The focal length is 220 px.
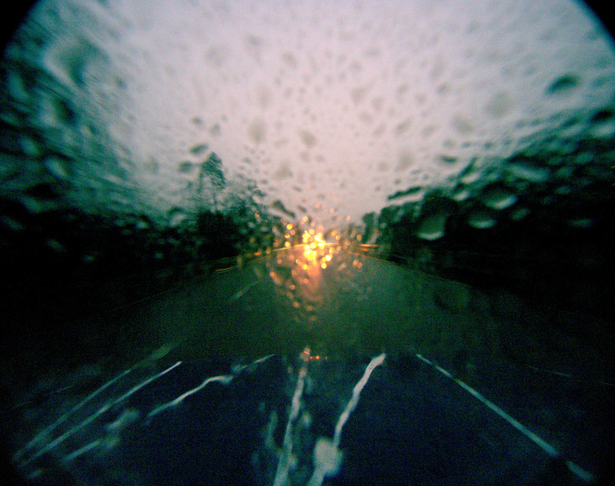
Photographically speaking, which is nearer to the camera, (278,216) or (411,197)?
(411,197)

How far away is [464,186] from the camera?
36.9 meters

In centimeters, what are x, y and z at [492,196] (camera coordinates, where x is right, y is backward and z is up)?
(2406, -2828, 633)

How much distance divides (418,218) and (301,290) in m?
51.1

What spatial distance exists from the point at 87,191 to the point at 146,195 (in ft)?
9.46

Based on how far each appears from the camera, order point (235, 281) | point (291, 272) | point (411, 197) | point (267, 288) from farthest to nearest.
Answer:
point (411, 197) > point (291, 272) > point (235, 281) > point (267, 288)

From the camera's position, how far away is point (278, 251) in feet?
134

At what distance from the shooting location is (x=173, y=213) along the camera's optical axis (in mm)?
27693

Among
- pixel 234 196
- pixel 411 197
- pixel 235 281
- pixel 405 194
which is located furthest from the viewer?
pixel 405 194

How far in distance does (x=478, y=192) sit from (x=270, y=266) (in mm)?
39133

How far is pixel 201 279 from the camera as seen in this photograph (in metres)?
11.7

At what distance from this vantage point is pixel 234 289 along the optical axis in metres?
8.25

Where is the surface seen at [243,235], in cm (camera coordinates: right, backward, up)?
(-1222, -4048, 194)

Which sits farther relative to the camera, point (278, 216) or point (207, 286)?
point (278, 216)

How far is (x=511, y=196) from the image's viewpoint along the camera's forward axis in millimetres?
26781

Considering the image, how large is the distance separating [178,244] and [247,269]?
12611mm

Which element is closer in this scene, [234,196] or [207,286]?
[207,286]

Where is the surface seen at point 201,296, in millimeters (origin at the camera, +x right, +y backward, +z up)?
(-3765, -7572, -1778)

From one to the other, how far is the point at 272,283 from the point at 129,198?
529 inches

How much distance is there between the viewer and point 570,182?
2415cm

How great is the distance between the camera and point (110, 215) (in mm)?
12990

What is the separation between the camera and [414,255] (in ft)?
41.7

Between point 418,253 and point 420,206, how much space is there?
4288cm
